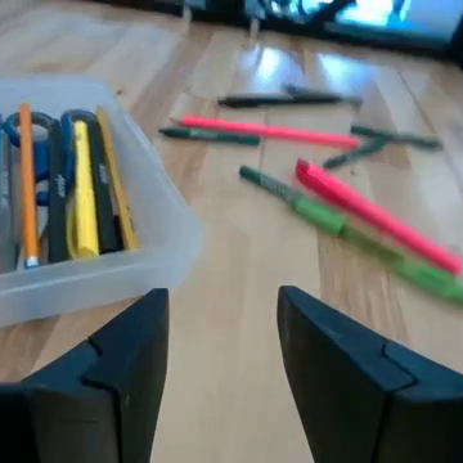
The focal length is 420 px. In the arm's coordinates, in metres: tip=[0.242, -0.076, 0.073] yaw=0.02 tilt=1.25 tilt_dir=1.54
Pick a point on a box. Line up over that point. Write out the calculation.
Box: at (31, 219)
Going straight down, the gripper lands at: (178, 451)
Gap right in the image ≈ -0.087 m
Gap up in the image ≈ 0.110 m
Image right, in the arm's axes = (cos(yaw), sin(yaw)) = (cos(0.02), sin(0.02)) = (1.000, 0.020)
Image up, in the arm's axes = (-sin(yaw), cos(yaw)) = (-0.020, 1.000)
Move = gap right × image right + gap up × image up = -0.087 × (1.000, 0.020) + 0.110 × (-0.020, 1.000) = (-0.089, 0.108) m
Goal = tip + move = (0.242, -0.076) + (-0.089, 0.108) = (0.153, 0.032) m
Distance to move = √((-0.089)² + 0.108²) = 0.140 m
Lined up already (within 0.02 m)? 0.140 ≥ 0.02, so no
